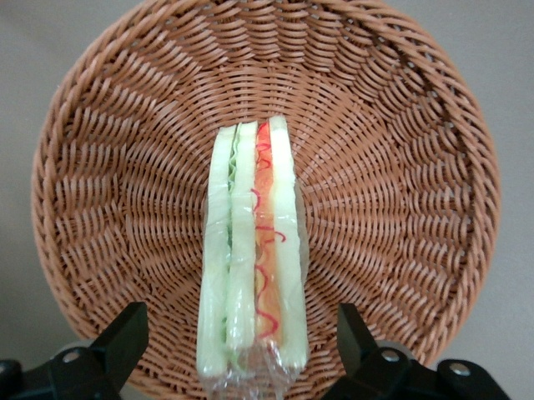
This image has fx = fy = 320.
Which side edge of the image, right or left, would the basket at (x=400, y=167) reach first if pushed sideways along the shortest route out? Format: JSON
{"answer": "right"}

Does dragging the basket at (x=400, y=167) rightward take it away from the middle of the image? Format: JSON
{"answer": "yes"}

